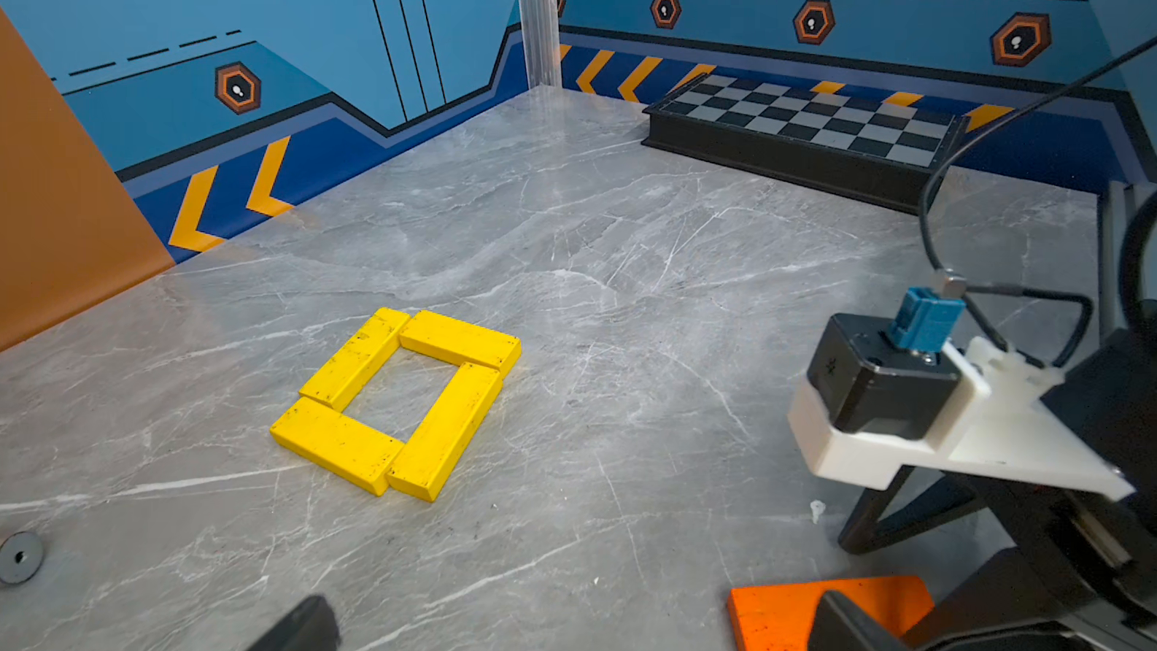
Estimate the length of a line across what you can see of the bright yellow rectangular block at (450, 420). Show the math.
True size ≈ 9.2 cm
Edges: (407, 492), (483, 365)
Size in the image = sqrt((483 - 407)^2 + (492 - 365)^2) = 148 px
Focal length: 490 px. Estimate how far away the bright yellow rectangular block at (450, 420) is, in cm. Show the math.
Depth = focal length * true size / size in the image = 490 * 9.2 / 148 = 30.5 cm
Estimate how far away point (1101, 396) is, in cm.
16.7
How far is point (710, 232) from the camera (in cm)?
47.3
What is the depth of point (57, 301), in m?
0.46
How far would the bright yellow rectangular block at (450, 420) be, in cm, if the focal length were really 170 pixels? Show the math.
Depth = focal length * true size / size in the image = 170 * 9.2 / 148 = 10.6 cm
